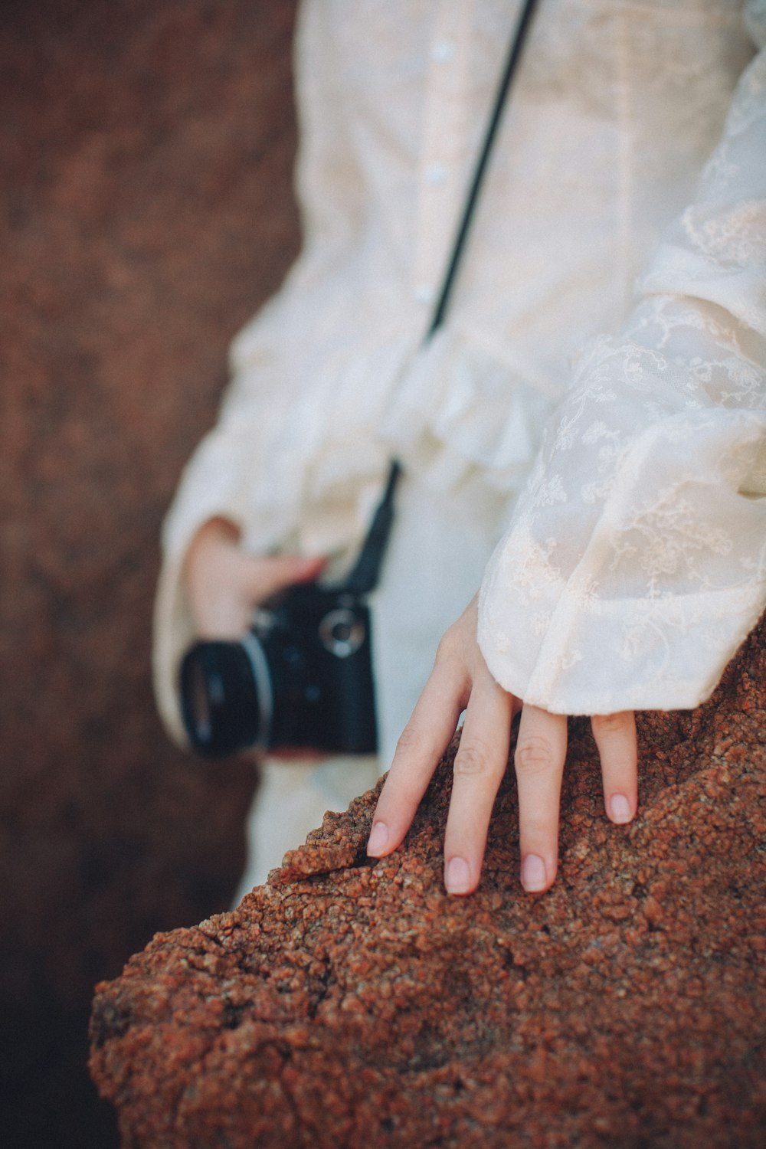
I'm about to grab the camera lens at pixel [225, 696]. How wide is it in m?
Maybe 0.060 m.
What distance is the camera lens at pixel [225, 696] from the camera at in m?
Around 0.464 m.
